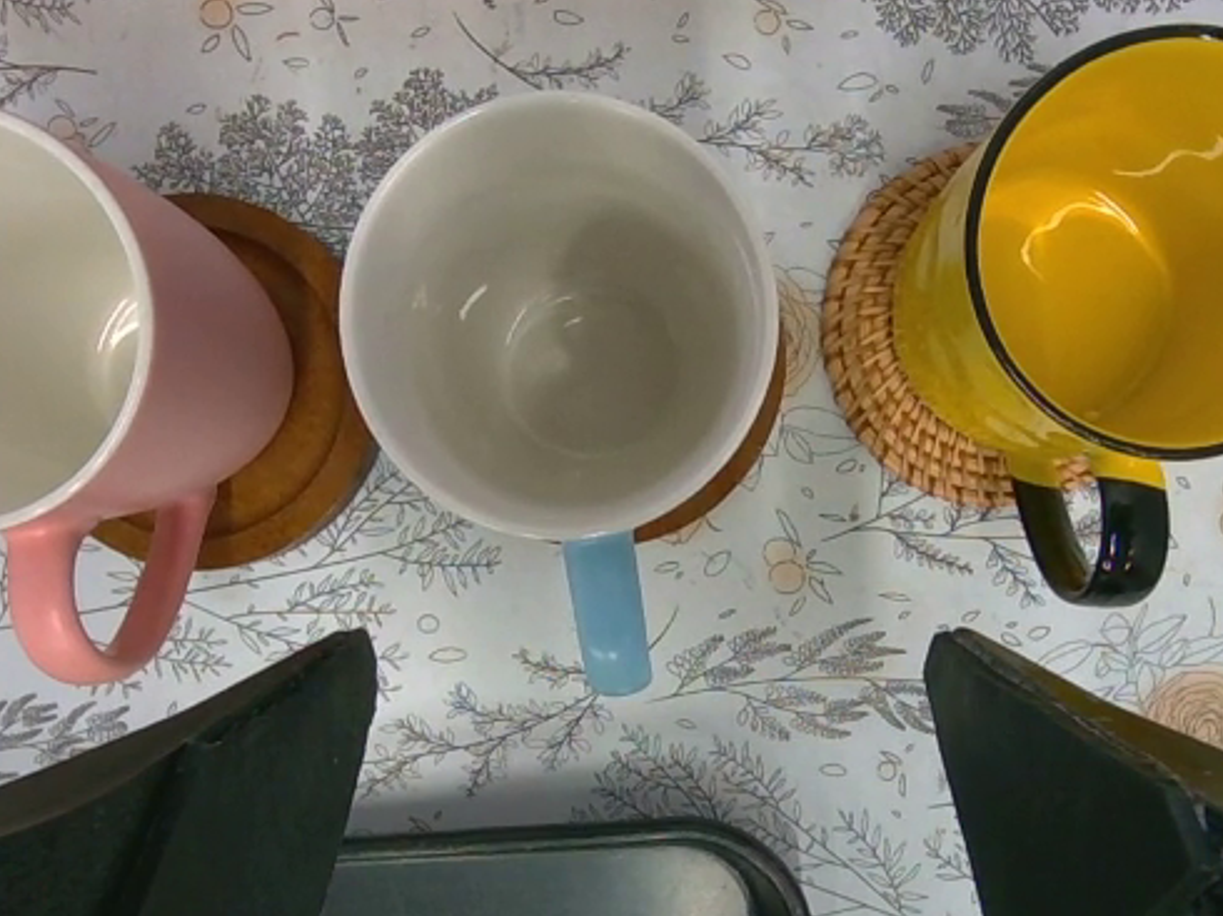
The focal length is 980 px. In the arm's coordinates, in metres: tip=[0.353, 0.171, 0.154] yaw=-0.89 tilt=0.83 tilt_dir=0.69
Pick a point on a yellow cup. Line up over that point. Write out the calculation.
Yellow cup: pixel (1141, 278)
Spot straight below the gripper: (665, 575)
Offset right in the image ≈ 0.135 m
Offset up in the image ≈ 0.084 m
Image right, in the arm's axes = (cos(yaw), sin(yaw)) = (cos(-0.89), sin(-0.89)) = (0.629, -0.777)
Image up, in the arm's axes = (-sin(yaw), cos(yaw)) = (0.777, 0.629)
Move = offset right × image right + offset up × image up = 0.135 × (0.629, -0.777) + 0.084 × (0.777, 0.629) = (0.150, -0.052) m
New position = tip + move = (0.353, 0.171) + (0.150, -0.052) = (0.503, 0.119) m
Distance to move = √(0.150² + (-0.052)²) = 0.159 m
Lined up before the move (within 0.02 m)? 0.159 ≥ 0.02, so no
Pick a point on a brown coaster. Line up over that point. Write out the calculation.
Brown coaster: pixel (310, 470)
Spot straight below the gripper: (665, 575)
Offset right in the image ≈ -0.103 m
Offset up in the image ≈ 0.032 m
Image right, in the arm's axes = (cos(yaw), sin(yaw)) = (cos(-0.89), sin(-0.89)) = (0.629, -0.777)
Image up, in the arm's axes = (-sin(yaw), cos(yaw)) = (0.777, 0.629)
Move = offset right × image right + offset up × image up = -0.103 × (0.629, -0.777) + 0.032 × (0.777, 0.629) = (-0.040, 0.100) m
New position = tip + move = (0.353, 0.171) + (-0.040, 0.100) = (0.313, 0.271) m
Distance to move = √((-0.040)² + 0.100²) = 0.108 m
Lined up before the move (within 0.02 m)? 0.108 ≥ 0.02, so no
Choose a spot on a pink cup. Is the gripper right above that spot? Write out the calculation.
Pink cup: pixel (66, 358)
Spot straight below the gripper: (665, 575)
Offset right in the image ≈ -0.159 m
Offset up in the image ≈ 0.061 m
Image right, in the arm's axes = (cos(yaw), sin(yaw)) = (cos(-0.89), sin(-0.89)) = (0.629, -0.777)
Image up, in the arm's axes = (-sin(yaw), cos(yaw)) = (0.777, 0.629)
Move = offset right × image right + offset up × image up = -0.159 × (0.629, -0.777) + 0.061 × (0.777, 0.629) = (-0.053, 0.162) m
New position = tip + move = (0.353, 0.171) + (-0.053, 0.162) = (0.300, 0.333) m
Distance to move = √((-0.053)² + 0.162²) = 0.170 m
Lined up (within 0.02 m)? 0.170 ≥ 0.02, so no
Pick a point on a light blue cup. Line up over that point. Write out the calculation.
Light blue cup: pixel (560, 315)
Spot straight below the gripper: (665, 575)
Offset right in the image ≈ -0.030 m
Offset up in the image ≈ 0.076 m
Image right, in the arm's axes = (cos(yaw), sin(yaw)) = (cos(-0.89), sin(-0.89)) = (0.629, -0.777)
Image up, in the arm's axes = (-sin(yaw), cos(yaw)) = (0.777, 0.629)
Move = offset right × image right + offset up × image up = -0.030 × (0.629, -0.777) + 0.076 × (0.777, 0.629) = (0.040, 0.071) m
New position = tip + move = (0.353, 0.171) + (0.040, 0.071) = (0.393, 0.242) m
Distance to move = √(0.040² + 0.071²) = 0.081 m
Lined up before the move (within 0.02 m)? 0.081 ≥ 0.02, so no
